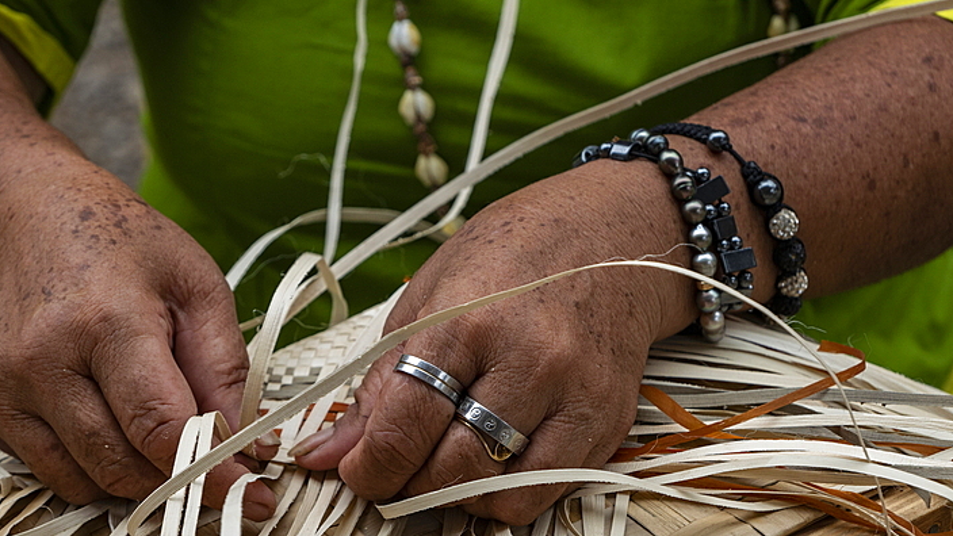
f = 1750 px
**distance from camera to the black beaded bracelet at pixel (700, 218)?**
Somewhere near 20.2 in.

